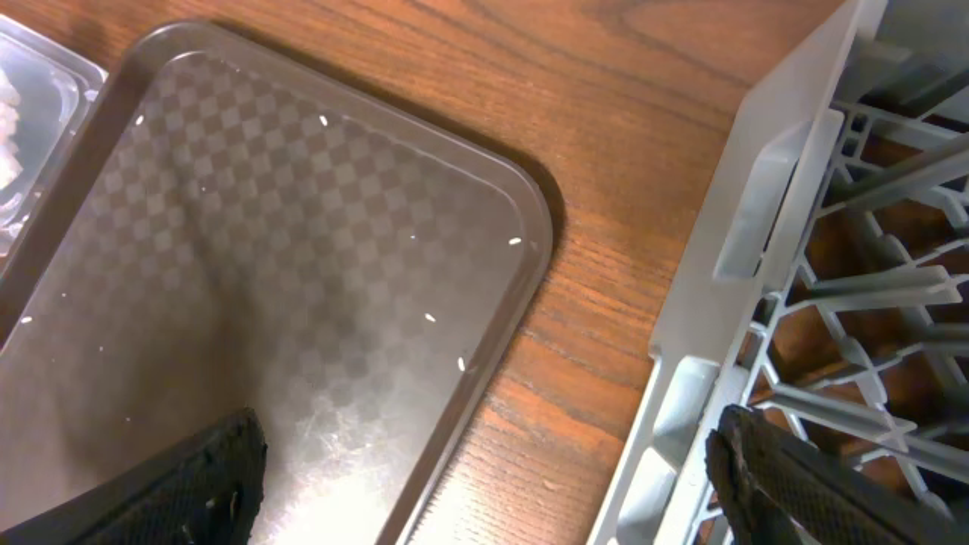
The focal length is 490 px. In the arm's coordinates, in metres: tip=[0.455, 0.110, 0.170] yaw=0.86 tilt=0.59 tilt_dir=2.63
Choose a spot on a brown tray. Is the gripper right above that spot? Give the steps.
Brown tray: at (280, 258)
Going straight down, the gripper lands at: (524, 382)
Error right in the picture: about -0.144 m
Error up in the picture: about 0.071 m
Picture right, in the arm's axes = (cos(yaw), sin(yaw)) = (cos(0.86), sin(0.86)) = (0.652, 0.758)
Picture up, in the arm's axes = (-sin(yaw), cos(yaw)) = (-0.758, 0.652)
Move = error right * picture right + error up * picture up = -0.144 * (0.652, 0.758) + 0.071 * (-0.758, 0.652) = (-0.148, -0.063) m
New position = tip + move = (0.455, 0.110) + (-0.148, -0.063) = (0.307, 0.047) m
Distance to move = sqrt((-0.148)^2 + (-0.063)^2) = 0.161 m
Lined up (within 0.02 m)? 0.161 >= 0.02, so no
